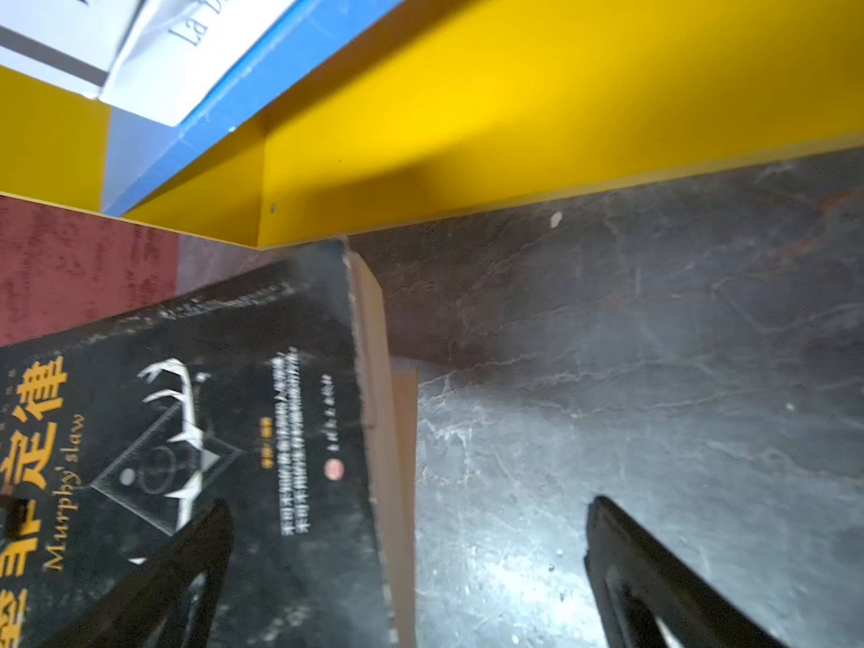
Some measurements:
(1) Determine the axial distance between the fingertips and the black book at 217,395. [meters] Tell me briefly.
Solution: It's 0.056 m.
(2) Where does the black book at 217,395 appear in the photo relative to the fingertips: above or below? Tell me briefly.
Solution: In the photo, the black book at 217,395 is above the fingertips.
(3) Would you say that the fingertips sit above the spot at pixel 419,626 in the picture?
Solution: Yes.
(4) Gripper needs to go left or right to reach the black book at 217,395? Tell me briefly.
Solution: left
